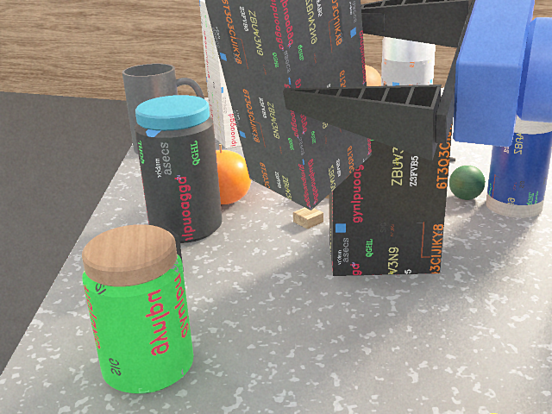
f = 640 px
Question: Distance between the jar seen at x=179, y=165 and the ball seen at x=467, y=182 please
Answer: ~31.7 centimeters.

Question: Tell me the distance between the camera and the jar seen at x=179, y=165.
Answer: ~62.1 centimeters.

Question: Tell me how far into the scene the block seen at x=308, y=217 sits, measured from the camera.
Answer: ~67.7 centimeters.

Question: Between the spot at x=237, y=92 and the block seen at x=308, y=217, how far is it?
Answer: ~27.2 centimeters.

